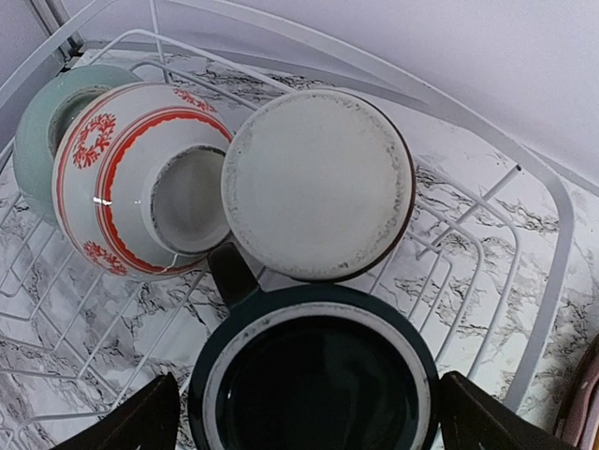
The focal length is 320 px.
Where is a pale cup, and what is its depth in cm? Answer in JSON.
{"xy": [318, 184], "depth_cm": 9.9}
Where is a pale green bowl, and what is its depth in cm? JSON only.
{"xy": [43, 122], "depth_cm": 12.2}
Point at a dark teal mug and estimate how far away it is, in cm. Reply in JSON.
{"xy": [314, 375], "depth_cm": 8.7}
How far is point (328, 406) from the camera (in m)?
0.09
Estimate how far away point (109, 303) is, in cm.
19.6
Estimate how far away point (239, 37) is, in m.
0.27
